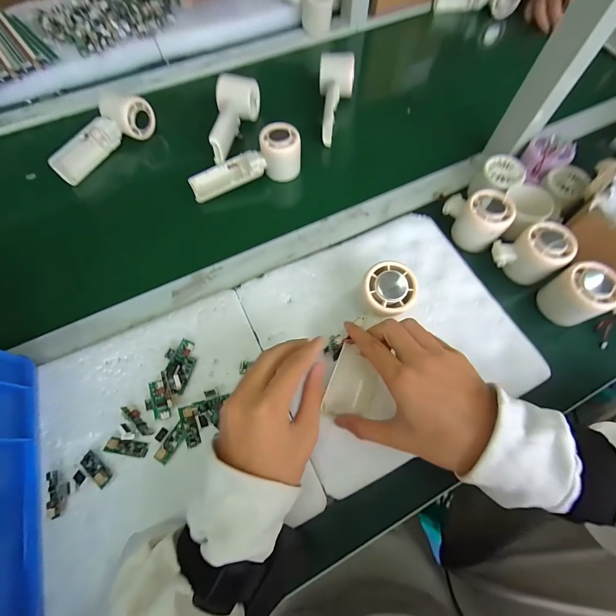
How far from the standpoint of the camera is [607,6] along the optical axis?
0.960 ft

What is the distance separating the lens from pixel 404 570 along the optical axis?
1.240 ft

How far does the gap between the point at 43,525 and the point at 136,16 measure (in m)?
0.760

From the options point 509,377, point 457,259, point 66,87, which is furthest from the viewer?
point 66,87

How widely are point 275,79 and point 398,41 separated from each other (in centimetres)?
29.2

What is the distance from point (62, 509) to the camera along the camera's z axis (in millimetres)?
273

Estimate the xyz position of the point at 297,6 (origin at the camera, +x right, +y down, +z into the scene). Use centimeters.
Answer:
(-1.9, -57.6, 59.1)

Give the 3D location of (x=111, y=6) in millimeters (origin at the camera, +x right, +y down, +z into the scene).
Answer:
(-341, -522, 536)

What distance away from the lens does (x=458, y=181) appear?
453 millimetres

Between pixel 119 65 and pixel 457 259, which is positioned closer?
pixel 457 259

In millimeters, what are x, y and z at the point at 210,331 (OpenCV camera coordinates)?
(-110, 27, 348)

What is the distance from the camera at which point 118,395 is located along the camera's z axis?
31.6 cm

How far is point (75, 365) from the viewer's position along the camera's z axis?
0.328 m

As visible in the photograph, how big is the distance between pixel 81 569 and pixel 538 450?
0.374 metres

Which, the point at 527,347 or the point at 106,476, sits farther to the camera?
the point at 527,347

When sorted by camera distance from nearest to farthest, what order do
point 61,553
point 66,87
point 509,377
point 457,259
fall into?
point 61,553
point 509,377
point 457,259
point 66,87

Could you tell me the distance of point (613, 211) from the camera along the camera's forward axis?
39.8 centimetres

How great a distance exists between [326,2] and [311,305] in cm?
60.6

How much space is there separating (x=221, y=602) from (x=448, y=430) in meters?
0.198

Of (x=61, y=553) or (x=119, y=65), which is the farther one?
(x=119, y=65)

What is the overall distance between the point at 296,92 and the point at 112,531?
0.834 metres

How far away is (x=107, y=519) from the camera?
276 millimetres

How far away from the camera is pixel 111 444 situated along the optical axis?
29.4cm
